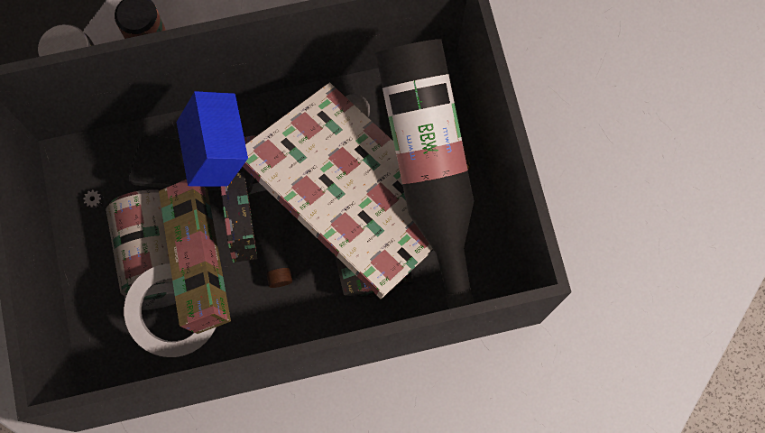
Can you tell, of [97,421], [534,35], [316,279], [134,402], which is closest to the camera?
[134,402]

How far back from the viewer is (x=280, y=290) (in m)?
1.350

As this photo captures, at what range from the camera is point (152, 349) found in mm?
1237

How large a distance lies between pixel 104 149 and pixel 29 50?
610mm

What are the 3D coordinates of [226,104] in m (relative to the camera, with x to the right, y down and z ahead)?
(-0.176, -0.127, 1.187)

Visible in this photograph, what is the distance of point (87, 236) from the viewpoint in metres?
1.366

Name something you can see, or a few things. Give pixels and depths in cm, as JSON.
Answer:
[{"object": "jar", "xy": [140, 244], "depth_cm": 127.6}]

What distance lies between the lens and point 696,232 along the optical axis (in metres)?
1.377

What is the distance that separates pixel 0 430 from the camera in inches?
85.09

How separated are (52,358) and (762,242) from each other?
90.7 centimetres

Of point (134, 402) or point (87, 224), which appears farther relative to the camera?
point (87, 224)

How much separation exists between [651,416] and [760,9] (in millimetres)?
588

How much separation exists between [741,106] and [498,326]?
0.472 meters

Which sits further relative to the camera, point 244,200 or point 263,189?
point 263,189

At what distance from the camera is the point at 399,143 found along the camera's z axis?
46.11 inches

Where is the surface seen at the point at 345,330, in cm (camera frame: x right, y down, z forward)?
(-4.7, 14.6, 133.8)

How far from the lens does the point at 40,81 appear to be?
122.9 centimetres

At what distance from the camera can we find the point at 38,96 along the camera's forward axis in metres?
1.268
